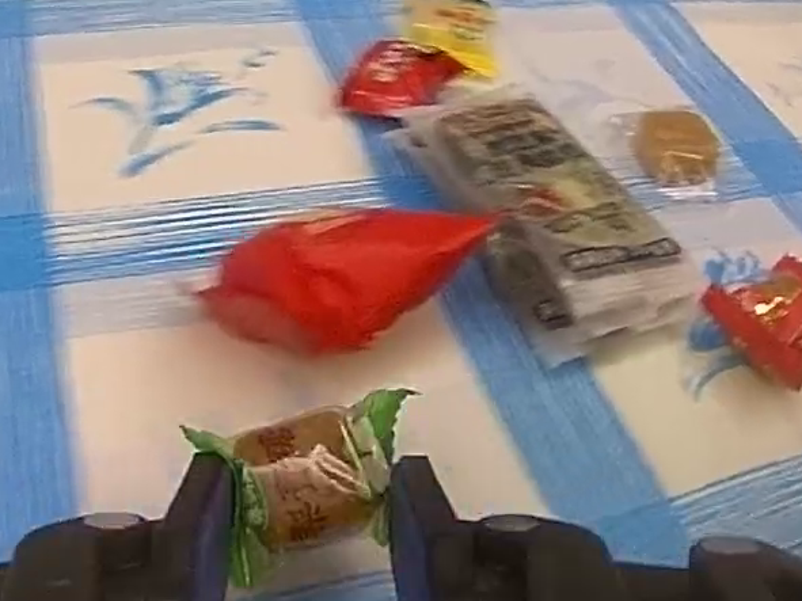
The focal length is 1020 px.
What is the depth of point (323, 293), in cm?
20.4
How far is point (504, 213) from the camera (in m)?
0.235
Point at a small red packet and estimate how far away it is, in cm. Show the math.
Position in the image: (323, 282)
Edges: (200, 297), (455, 268)
Apparent size = sqrt((455 - 200)**2 + (297 - 268)**2) = 257 px
Actual size ~ 5.4 cm
Distance = focal length * actual size / apparent size = 1020 * 5.4 / 257 = 21.4 cm
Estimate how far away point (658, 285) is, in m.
0.225
